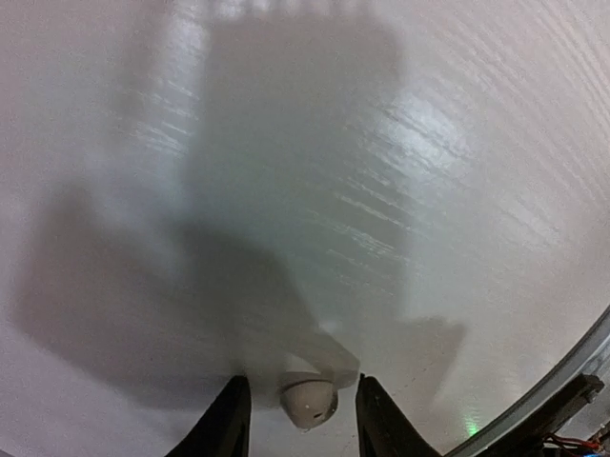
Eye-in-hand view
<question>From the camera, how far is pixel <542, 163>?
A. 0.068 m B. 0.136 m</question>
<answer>A</answer>
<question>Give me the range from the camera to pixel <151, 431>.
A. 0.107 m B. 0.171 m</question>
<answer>A</answer>
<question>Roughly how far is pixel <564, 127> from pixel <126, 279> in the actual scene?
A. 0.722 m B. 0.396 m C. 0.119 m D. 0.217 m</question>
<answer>C</answer>
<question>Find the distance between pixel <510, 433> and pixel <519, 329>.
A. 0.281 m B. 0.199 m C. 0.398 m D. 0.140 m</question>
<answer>D</answer>
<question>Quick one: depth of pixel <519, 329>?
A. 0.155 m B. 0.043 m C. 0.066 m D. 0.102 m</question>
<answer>D</answer>
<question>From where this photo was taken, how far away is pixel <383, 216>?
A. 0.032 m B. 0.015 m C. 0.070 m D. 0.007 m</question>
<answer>C</answer>
